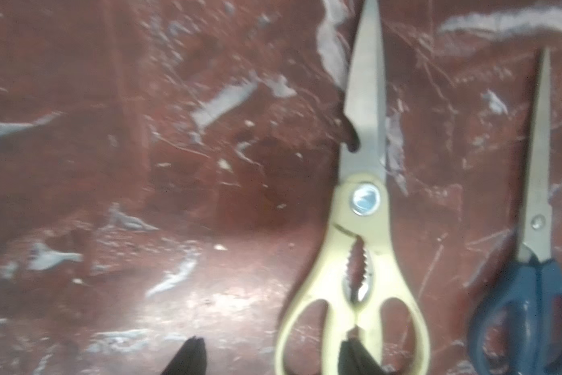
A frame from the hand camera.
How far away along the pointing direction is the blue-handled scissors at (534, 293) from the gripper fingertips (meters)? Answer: 0.046 meters
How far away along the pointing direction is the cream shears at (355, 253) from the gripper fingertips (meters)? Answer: 0.056 meters
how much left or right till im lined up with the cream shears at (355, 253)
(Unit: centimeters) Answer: right: 4.5 centimeters
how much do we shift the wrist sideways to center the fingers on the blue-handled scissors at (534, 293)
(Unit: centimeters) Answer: right: 14.0 centimeters
